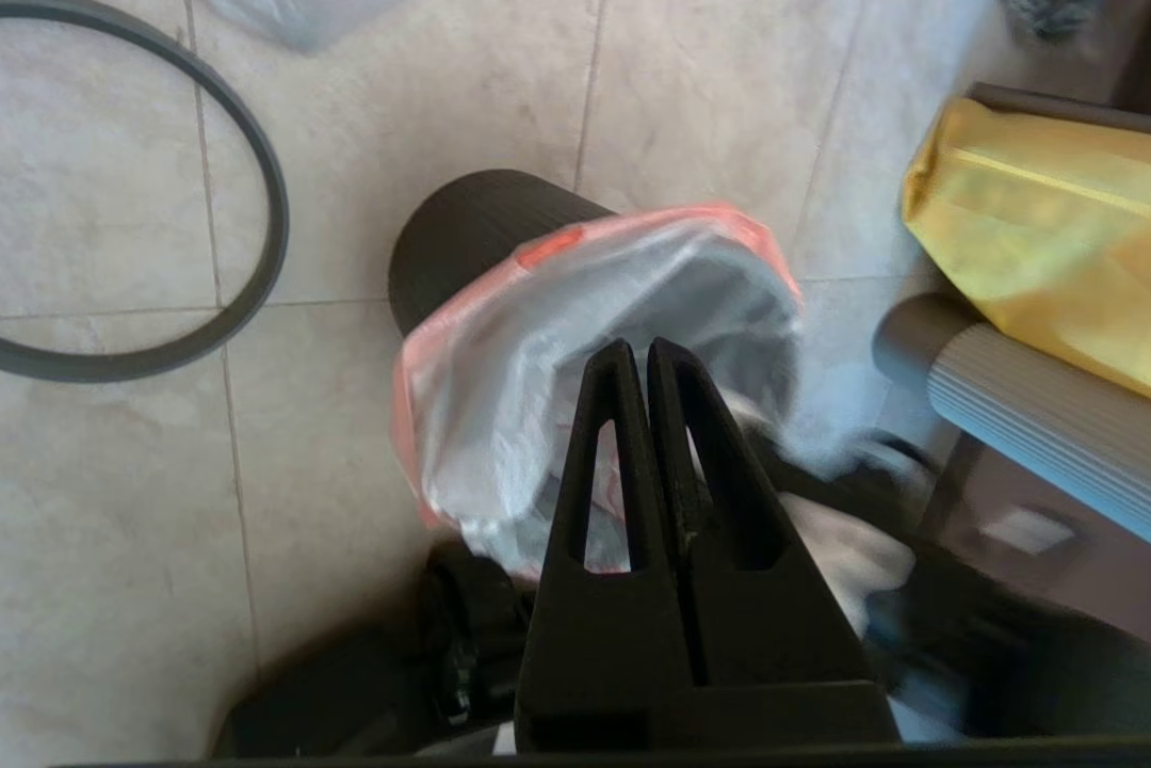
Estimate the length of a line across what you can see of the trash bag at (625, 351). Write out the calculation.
Physical span ≈ 26.1 cm
Edges: (410, 484), (782, 255)
Span in pixels = √((782 - 410)² + (484 - 255)²) = 437 px
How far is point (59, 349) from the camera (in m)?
0.511
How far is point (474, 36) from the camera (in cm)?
54.1
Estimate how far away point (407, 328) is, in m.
0.568
